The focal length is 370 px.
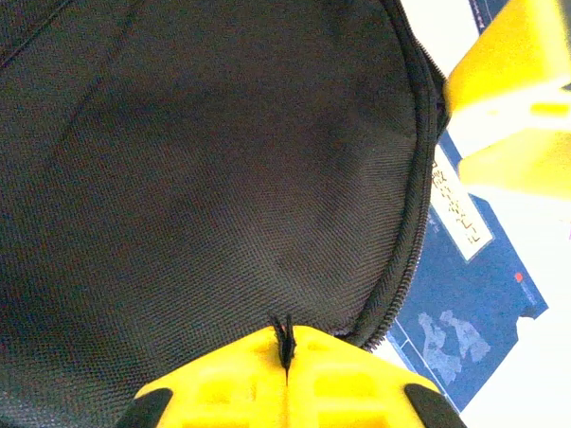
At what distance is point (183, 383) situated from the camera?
0.219 feet

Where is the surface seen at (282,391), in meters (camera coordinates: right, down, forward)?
(0.000, 0.030, 0.064)

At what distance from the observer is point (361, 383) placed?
72 millimetres

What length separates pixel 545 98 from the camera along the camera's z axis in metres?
0.093

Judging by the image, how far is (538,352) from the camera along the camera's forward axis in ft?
1.040

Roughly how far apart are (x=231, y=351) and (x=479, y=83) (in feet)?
0.331

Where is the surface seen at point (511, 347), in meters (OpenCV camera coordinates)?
(0.185, 0.109, 0.304)

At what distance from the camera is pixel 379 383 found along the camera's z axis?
0.217 ft

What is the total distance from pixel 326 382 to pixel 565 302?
36.7 cm

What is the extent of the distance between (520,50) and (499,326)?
0.269 m

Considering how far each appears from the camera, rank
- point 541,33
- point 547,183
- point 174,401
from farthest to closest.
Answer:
point 547,183
point 541,33
point 174,401

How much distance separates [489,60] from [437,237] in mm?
205

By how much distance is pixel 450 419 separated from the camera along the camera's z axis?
5.7 centimetres

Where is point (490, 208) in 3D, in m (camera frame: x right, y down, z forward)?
(0.175, -0.005, 0.316)

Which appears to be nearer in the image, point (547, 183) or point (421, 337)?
point (547, 183)

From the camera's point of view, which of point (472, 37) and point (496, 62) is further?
point (472, 37)

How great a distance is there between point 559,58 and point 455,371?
0.835ft

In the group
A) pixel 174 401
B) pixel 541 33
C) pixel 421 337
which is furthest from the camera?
pixel 421 337

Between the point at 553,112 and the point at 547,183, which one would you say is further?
the point at 547,183

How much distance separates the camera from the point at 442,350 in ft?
0.911

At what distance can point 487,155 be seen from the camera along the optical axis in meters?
0.185

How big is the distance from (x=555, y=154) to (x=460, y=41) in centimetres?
22.4

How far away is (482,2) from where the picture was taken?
36.2 cm
